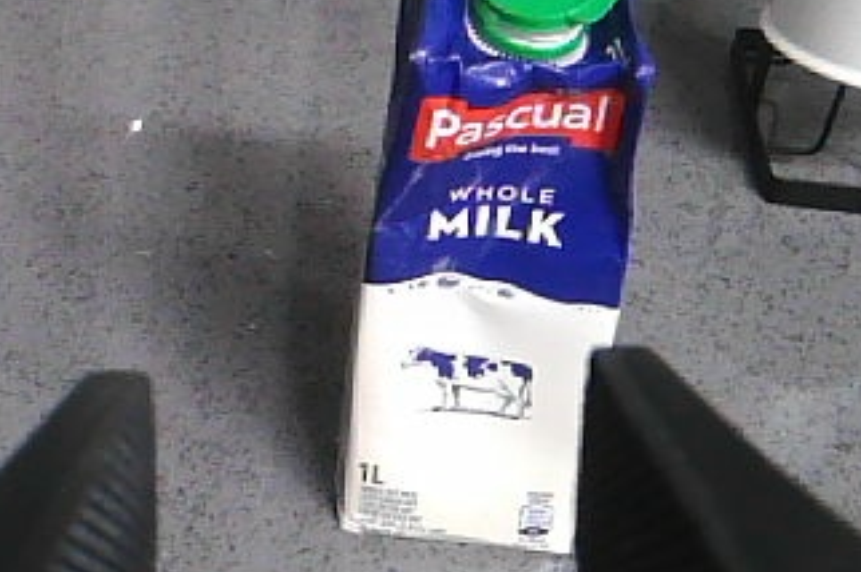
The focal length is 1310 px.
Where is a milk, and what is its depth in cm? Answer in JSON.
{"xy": [490, 255], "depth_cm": 35.8}
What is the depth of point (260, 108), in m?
0.613
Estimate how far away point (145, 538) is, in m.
0.109
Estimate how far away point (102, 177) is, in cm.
56.1
